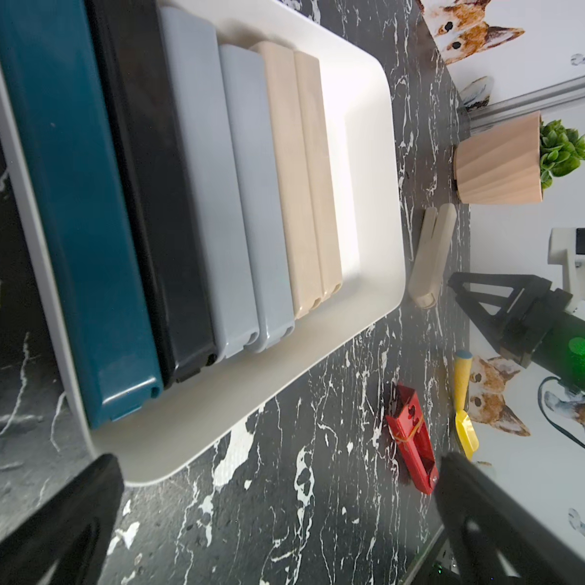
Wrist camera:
Input: What translation of the gripper, in its own frame, lands the fingertips on the beige bar at (277, 55)?
Output: left: 0.2cm, up: 11.1cm, forward: 13.4cm
